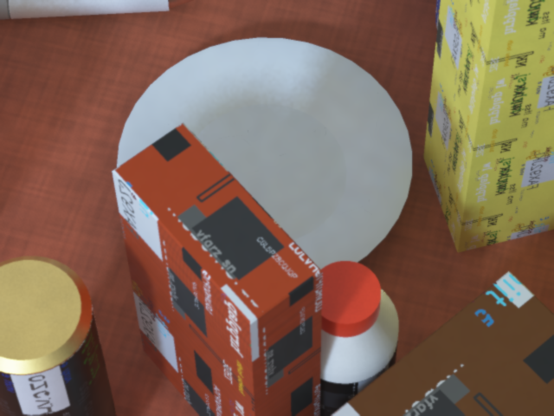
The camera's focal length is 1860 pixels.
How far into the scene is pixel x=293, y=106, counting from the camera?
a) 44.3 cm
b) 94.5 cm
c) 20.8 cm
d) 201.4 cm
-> b
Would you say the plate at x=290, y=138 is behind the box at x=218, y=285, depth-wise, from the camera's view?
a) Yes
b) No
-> a
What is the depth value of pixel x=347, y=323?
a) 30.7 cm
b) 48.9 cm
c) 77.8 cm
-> c
